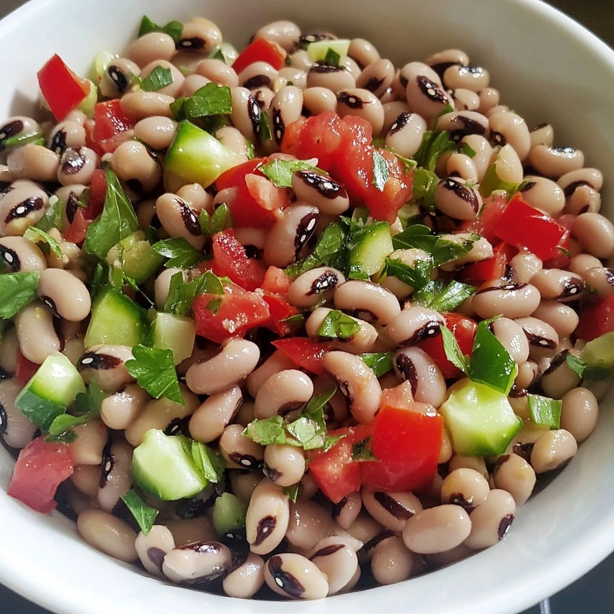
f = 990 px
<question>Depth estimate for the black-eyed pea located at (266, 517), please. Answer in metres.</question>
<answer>0.15</answer>
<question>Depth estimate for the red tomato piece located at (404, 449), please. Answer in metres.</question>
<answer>0.16</answer>
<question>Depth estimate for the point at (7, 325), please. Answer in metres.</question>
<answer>0.17</answer>
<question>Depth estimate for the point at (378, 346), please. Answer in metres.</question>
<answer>0.17</answer>
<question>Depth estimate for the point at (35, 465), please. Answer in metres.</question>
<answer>0.16</answer>
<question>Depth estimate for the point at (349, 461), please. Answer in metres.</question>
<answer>0.16</answer>
